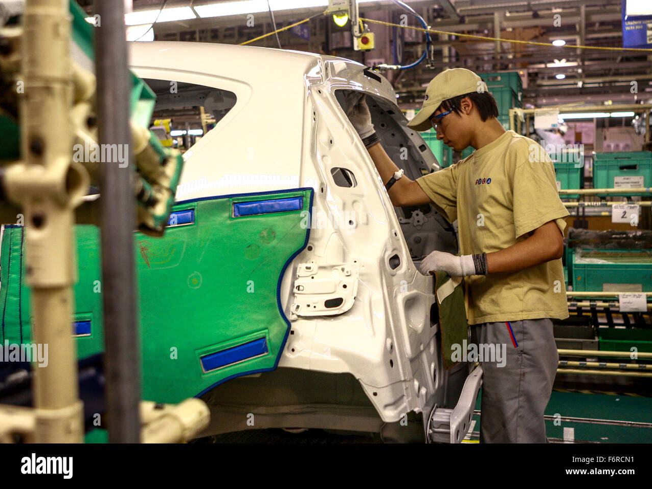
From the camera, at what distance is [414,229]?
3.42m

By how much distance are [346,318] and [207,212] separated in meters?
0.62

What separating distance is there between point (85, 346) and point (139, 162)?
1.13 meters

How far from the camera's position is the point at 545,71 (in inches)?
449

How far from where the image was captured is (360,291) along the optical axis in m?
1.98

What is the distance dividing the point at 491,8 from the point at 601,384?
4.70 metres

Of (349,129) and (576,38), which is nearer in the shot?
(349,129)

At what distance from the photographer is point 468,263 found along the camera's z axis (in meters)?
2.54

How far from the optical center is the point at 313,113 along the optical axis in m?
2.18

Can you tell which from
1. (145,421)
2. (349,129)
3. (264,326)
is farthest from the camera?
(349,129)

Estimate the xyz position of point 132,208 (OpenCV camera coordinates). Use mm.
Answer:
(-270, -50, 788)

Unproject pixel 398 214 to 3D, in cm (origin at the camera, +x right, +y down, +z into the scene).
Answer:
(44, -19, 344)

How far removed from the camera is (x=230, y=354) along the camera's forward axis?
190 cm

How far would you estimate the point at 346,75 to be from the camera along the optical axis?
2.51 metres

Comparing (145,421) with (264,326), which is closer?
(145,421)

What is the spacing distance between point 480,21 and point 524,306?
8180mm

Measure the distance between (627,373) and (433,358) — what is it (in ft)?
11.0

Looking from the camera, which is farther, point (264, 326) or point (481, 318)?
point (481, 318)

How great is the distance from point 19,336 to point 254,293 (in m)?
0.82

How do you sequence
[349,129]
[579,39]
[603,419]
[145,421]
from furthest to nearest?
[579,39]
[603,419]
[349,129]
[145,421]

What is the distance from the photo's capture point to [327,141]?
2213 mm

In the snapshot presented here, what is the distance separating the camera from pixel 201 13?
5.78 meters

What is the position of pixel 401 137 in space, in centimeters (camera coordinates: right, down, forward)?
(45, -63, 335)
